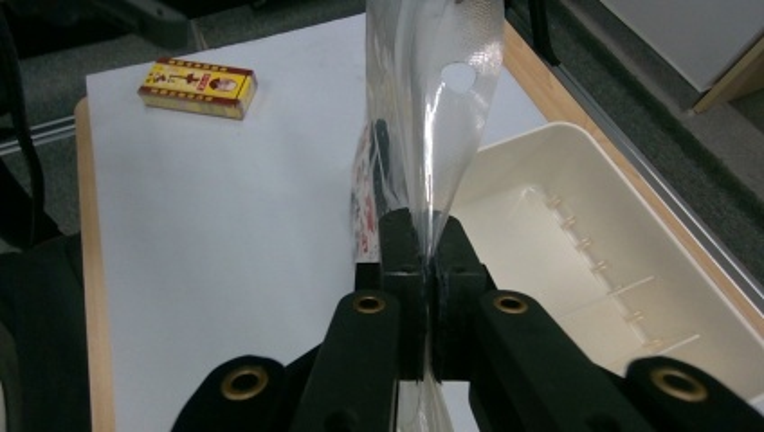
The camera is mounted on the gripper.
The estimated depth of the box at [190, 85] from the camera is 0.452 m.
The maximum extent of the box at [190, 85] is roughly 0.131 m.
